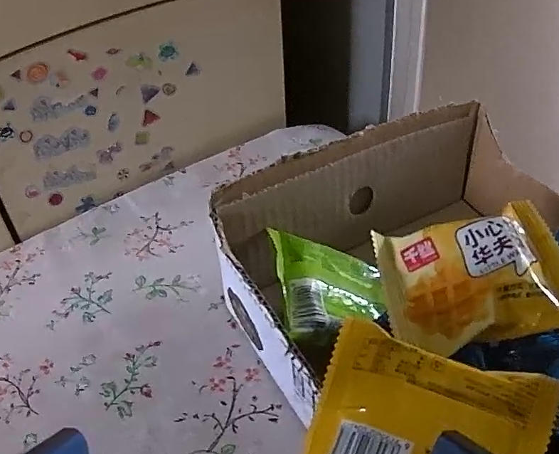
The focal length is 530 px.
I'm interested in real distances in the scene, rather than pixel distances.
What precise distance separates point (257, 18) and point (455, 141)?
19.3 cm

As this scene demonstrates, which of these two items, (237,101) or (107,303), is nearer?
(107,303)

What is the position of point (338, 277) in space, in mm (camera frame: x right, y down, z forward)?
(30, 26, 270)

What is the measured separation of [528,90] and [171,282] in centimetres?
40.9

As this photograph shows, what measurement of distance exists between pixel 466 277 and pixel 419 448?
0.076 m

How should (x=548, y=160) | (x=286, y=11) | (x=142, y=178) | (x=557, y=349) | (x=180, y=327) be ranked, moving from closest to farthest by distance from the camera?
(x=557, y=349)
(x=180, y=327)
(x=142, y=178)
(x=286, y=11)
(x=548, y=160)

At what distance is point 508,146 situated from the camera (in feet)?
1.770

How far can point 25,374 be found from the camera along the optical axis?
0.293 m

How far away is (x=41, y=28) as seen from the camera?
1.049 feet

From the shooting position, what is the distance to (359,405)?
0.566 feet

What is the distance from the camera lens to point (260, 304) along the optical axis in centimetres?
23.7

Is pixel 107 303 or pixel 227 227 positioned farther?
pixel 107 303

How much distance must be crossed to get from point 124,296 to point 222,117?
18.8 centimetres

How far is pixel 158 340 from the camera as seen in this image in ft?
1.002

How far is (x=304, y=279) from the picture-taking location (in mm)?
261

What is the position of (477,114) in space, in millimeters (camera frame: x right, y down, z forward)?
(130, -77, 328)

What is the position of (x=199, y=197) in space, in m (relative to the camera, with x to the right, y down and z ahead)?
(-0.062, -0.024, 0.413)

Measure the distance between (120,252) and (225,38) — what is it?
18.9cm

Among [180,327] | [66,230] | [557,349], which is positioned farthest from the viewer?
[66,230]

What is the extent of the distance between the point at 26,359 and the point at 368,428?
235mm

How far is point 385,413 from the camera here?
0.166 meters

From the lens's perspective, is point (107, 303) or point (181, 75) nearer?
point (107, 303)

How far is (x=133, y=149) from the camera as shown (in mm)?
417
